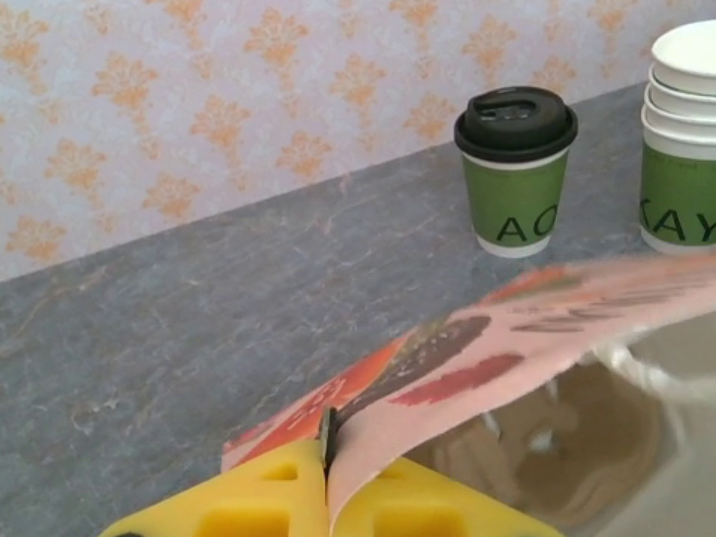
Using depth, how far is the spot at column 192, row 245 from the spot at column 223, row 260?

Straight line: 2.0 in.

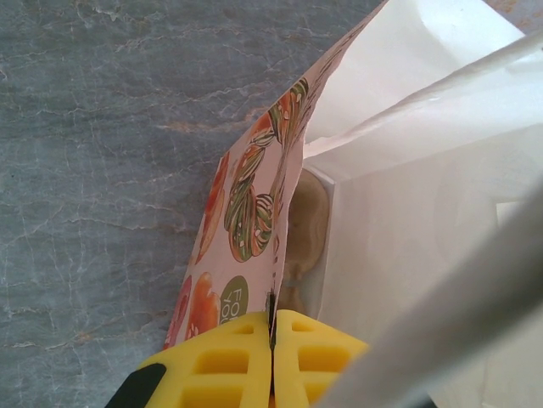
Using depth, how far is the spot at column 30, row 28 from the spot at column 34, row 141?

Straight line: 4.1 in.

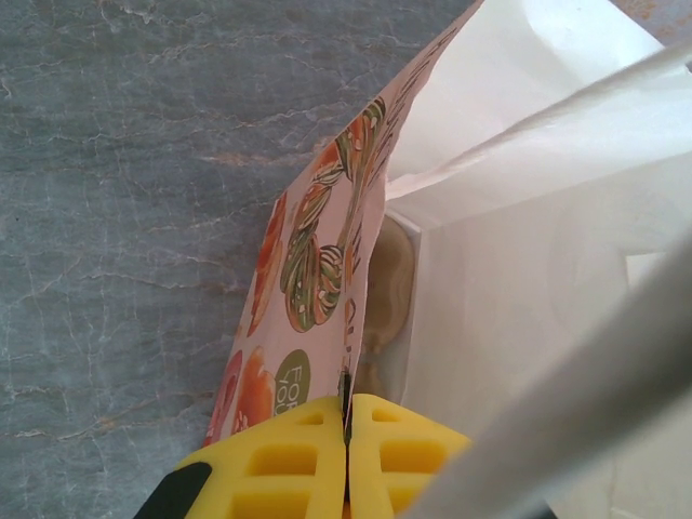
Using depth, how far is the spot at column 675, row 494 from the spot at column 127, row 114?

Straight line: 16.2 in.

